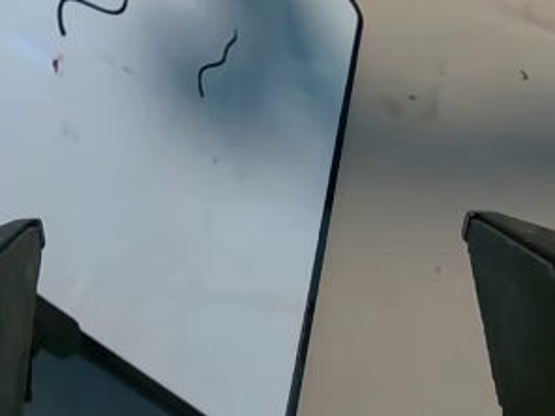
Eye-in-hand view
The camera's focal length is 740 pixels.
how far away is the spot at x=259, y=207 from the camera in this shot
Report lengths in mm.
284 mm.

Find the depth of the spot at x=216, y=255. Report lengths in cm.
About 25.4 cm.

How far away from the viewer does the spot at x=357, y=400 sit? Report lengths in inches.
Around 10.1 in.

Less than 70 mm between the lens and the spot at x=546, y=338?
No.

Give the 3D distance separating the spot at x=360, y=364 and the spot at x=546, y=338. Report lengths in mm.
Just about 183 mm.

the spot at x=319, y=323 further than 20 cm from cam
Yes.

